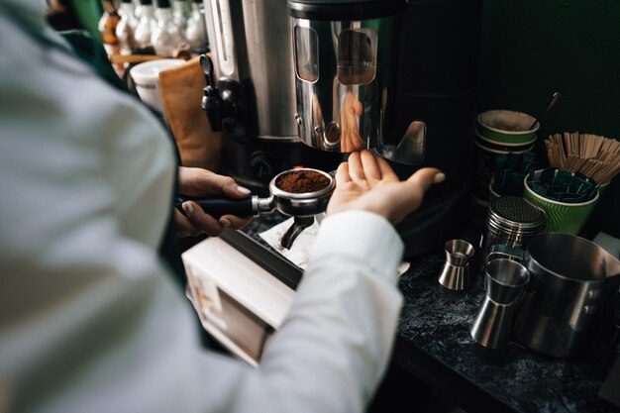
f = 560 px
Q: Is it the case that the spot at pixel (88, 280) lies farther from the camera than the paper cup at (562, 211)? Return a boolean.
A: False
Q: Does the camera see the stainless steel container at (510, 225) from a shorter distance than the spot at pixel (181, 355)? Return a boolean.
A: False
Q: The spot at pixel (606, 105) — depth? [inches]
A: Around 28.7 in.
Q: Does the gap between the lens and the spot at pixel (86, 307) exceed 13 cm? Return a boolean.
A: True
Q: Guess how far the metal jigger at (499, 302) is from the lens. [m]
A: Close to 0.580 m.
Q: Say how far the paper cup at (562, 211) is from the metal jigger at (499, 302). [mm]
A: Straight line: 163 mm.
